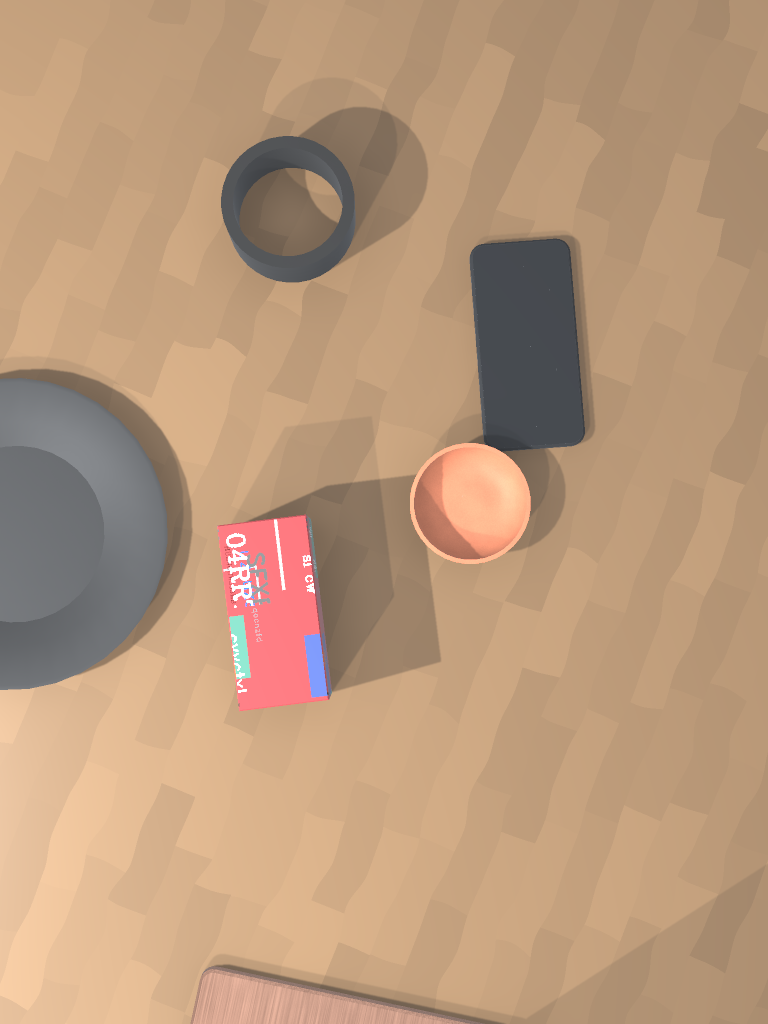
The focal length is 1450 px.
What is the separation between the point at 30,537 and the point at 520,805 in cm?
39.8

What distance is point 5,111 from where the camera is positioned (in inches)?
41.51

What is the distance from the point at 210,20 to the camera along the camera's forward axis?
3.474 ft

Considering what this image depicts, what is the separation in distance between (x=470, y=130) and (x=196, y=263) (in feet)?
0.728

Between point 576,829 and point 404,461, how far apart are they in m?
0.289

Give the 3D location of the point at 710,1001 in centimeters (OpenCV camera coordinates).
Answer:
(23.1, 34.6, 102.5)

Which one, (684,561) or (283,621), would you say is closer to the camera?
(283,621)

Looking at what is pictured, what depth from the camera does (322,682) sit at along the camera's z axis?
96.4cm

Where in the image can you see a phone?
(527, 345)

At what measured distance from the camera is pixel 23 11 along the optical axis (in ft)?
3.472

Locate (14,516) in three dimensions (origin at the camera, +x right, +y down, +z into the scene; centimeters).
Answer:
(-26.4, 0.3, 103.5)

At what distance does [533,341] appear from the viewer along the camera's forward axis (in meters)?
1.040

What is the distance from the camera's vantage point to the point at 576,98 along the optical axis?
1058 millimetres

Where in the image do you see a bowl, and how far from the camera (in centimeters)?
(470, 503), 103.8 centimeters

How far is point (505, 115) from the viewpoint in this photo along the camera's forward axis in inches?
41.61

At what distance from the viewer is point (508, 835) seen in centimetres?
103.0

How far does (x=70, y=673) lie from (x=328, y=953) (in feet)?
0.882
